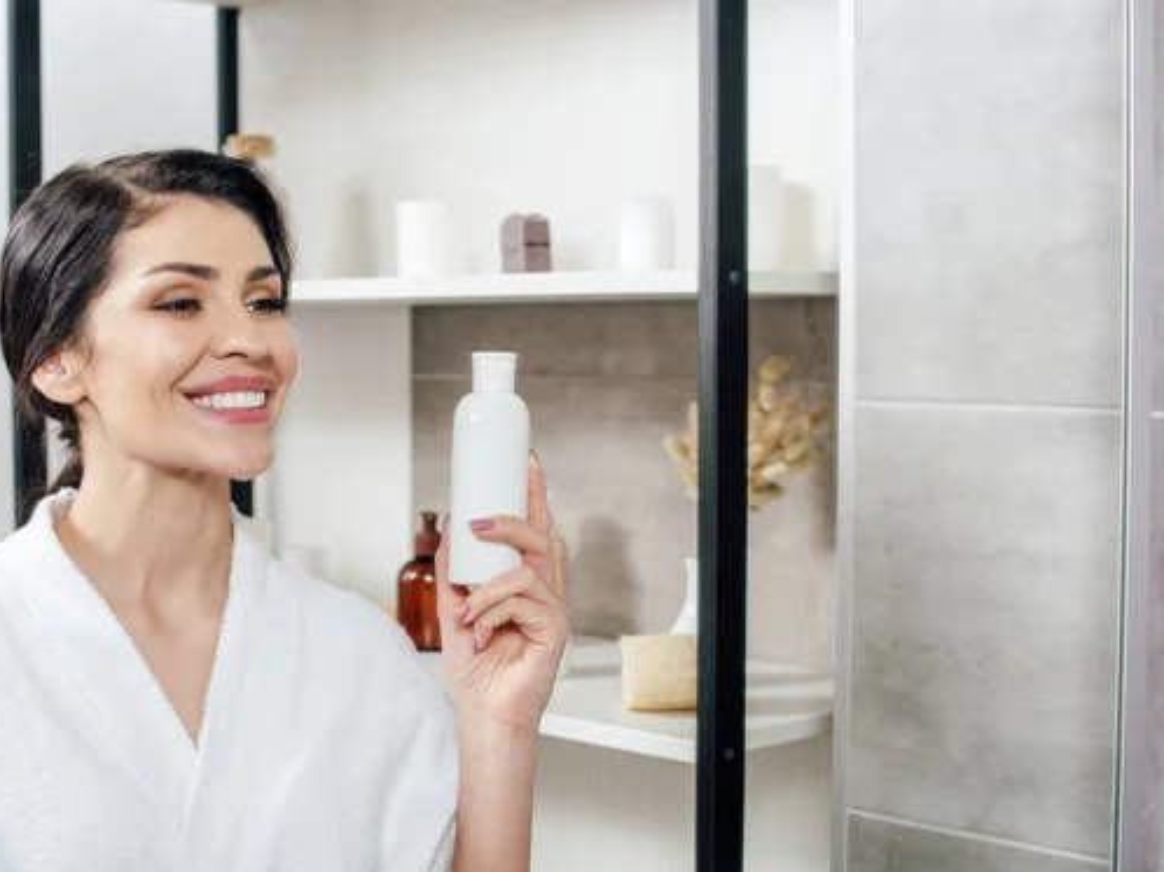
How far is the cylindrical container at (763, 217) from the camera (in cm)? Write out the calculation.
Edges: (765, 164), (765, 270)
True size ≈ 8.3 cm
Apparent size = 270 - 164 = 106 px
Focal length ≈ 1800 px
Distance = focal length * true size / apparent size = 1800 * 8.3 / 106 = 140.9 cm
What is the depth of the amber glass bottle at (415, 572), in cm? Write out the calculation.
Edges: (422, 511), (422, 652)
True size ≈ 15.6 cm
Apparent size = 652 - 511 = 141 px
Distance = focal length * true size / apparent size = 1800 * 15.6 / 141 = 199.1 cm
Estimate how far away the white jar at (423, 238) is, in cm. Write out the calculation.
Edges: (420, 199), (420, 277)
True size ≈ 8.5 cm
Apparent size = 277 - 199 = 78 px
Distance = focal length * true size / apparent size = 1800 * 8.5 / 78 = 196.2 cm
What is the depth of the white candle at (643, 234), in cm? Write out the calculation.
Edges: (646, 197), (646, 271)
True size ≈ 7.2 cm
Apparent size = 271 - 197 = 74 px
Distance = focal length * true size / apparent size = 1800 * 7.2 / 74 = 175.1 cm
